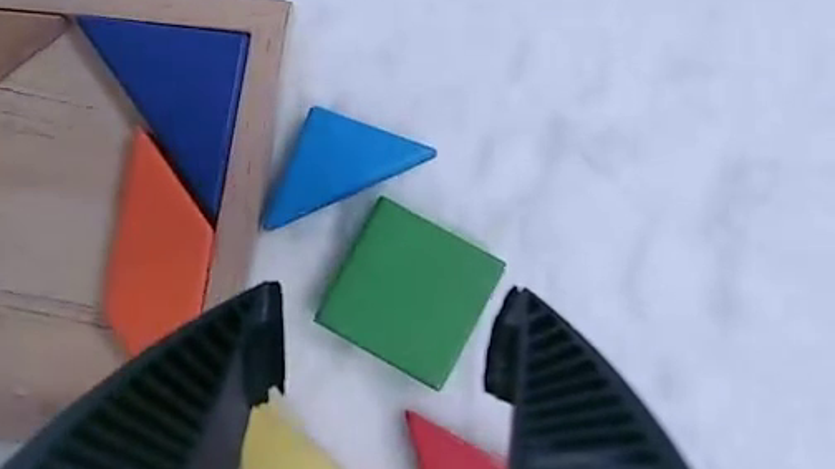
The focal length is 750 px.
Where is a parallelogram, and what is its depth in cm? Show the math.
Pixel: (159, 246)
Opposite edges: (114, 239), (209, 259)
Size in pixels = sqrt((209 - 114)^2 + (259 - 239)^2) = 97 px
Real size: about 2.5 cm
Depth = focal length * real size / size in pixels = 750 * 2.5 / 97 = 19.3 cm
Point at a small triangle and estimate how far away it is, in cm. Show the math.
Pixel: (338, 168)
Opposite edges: (311, 107), (352, 196)
Size in pixels = sqrt((352 - 311)^2 + (196 - 107)^2) = 98 px
Real size: about 2.5 cm
Depth = focal length * real size / size in pixels = 750 * 2.5 / 98 = 19.1 cm
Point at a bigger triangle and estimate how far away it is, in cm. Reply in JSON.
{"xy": [174, 88], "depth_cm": 19.4}
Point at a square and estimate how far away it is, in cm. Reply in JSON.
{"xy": [413, 289], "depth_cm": 18.3}
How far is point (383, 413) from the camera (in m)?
0.189
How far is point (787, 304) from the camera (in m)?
0.183
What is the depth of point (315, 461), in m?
0.183
